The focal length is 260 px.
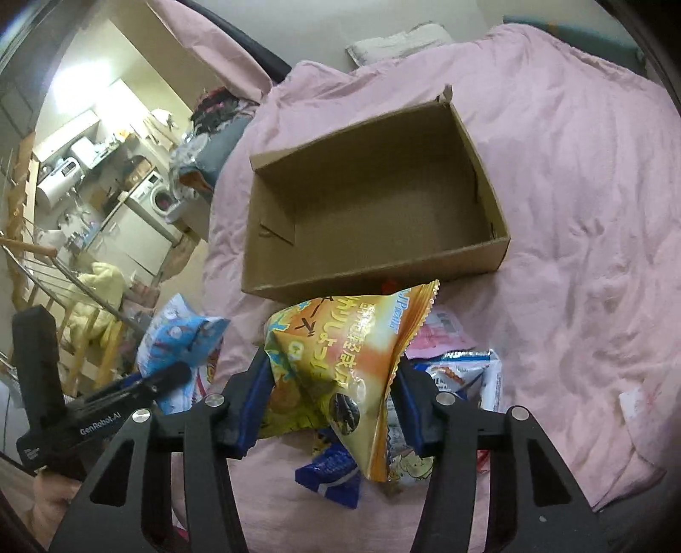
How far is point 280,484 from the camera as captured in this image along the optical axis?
205mm

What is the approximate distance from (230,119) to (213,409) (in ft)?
3.54

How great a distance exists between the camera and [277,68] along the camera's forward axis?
953 mm

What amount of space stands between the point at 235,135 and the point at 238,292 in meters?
0.58

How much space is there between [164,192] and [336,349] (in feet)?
10.37

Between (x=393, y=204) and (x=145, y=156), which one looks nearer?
(x=393, y=204)

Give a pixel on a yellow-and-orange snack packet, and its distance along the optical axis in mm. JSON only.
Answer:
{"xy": [341, 353], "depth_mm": 97}

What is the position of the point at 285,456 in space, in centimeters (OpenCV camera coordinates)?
(-4.6, 18.2, 23.0)

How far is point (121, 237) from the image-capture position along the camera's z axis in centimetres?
193.8

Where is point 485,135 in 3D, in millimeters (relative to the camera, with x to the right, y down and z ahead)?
(279, -263, 353)

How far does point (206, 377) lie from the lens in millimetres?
194

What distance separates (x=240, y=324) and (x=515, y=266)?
1.226 feet

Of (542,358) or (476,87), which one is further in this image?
(476,87)

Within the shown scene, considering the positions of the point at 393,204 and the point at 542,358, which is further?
the point at 393,204

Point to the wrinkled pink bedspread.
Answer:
(575, 179)

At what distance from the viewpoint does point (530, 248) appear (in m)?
0.23

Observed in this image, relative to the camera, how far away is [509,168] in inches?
11.50

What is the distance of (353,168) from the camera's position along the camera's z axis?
34.4 cm

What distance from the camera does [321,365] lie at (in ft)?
0.32
